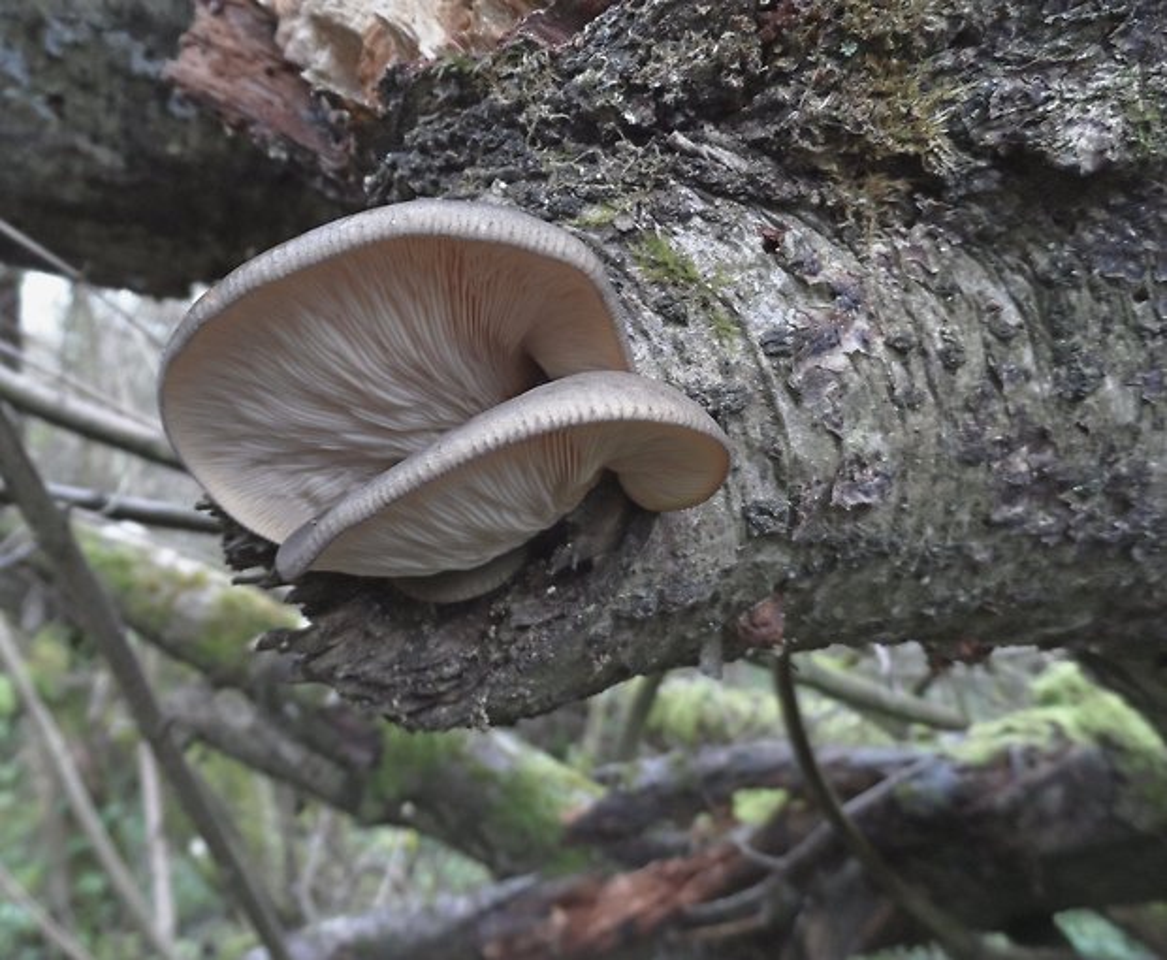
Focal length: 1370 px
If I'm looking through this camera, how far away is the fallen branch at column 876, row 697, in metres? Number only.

0.698

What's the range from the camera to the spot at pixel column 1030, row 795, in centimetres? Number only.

54.3

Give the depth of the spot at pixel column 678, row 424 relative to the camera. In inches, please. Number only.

13.2

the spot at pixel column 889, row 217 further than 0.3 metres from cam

Yes

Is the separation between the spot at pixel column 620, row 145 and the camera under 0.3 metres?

No

